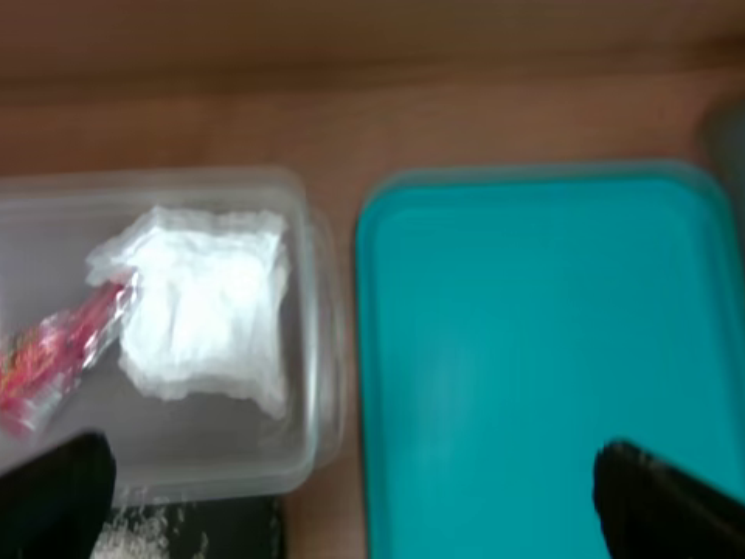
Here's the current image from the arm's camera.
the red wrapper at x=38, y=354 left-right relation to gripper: Left.
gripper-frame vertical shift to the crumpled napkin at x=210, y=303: Down by 10.2 cm.
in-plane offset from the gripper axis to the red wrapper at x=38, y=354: Left by 22.7 cm, down by 13.1 cm.
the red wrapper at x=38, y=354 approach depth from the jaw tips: 22.5 cm.
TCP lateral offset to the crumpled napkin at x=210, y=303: Left by 10.5 cm.
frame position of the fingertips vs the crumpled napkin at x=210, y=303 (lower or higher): Lower.
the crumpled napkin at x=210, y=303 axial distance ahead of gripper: 24.8 cm.
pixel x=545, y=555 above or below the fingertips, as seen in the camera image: Below.
